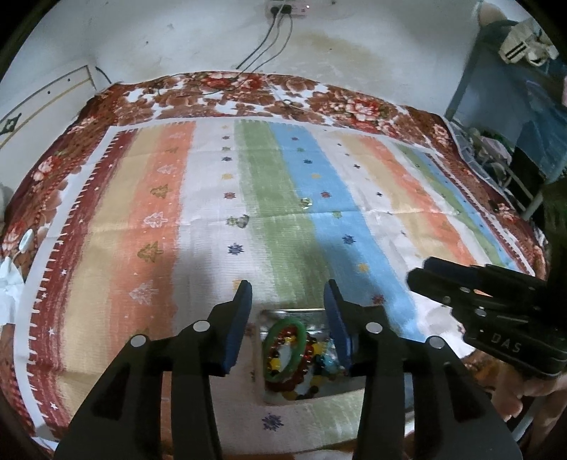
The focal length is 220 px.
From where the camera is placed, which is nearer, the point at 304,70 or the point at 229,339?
the point at 229,339

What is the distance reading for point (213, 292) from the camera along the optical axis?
0.855ft

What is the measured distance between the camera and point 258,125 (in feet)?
1.950

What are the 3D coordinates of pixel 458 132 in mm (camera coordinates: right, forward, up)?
(1113, 977, 662)

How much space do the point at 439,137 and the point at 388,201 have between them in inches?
36.14

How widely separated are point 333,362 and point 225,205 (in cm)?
29.8

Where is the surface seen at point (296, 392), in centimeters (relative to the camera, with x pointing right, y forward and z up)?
(1.0, 19.5, -17.7)

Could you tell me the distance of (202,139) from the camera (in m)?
0.491

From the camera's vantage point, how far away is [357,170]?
0.538 metres

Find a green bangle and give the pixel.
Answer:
(284, 350)

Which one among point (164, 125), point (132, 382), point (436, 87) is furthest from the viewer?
point (436, 87)

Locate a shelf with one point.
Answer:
[503,134]

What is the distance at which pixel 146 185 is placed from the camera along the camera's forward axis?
358mm

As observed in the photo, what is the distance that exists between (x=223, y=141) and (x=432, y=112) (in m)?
1.358

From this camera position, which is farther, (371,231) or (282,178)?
(282,178)

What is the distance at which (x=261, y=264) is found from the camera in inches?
12.05

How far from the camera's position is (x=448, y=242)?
16.88 inches

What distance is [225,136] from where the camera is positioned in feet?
1.712

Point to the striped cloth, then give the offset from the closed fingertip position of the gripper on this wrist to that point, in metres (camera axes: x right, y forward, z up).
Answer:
[319,212], offset (0.060, 0.270, 0.073)

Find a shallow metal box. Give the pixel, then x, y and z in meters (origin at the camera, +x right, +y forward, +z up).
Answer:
(273, 396), at (-0.015, 0.187, -0.177)

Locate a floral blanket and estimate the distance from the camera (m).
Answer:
[248,92], 0.754 m
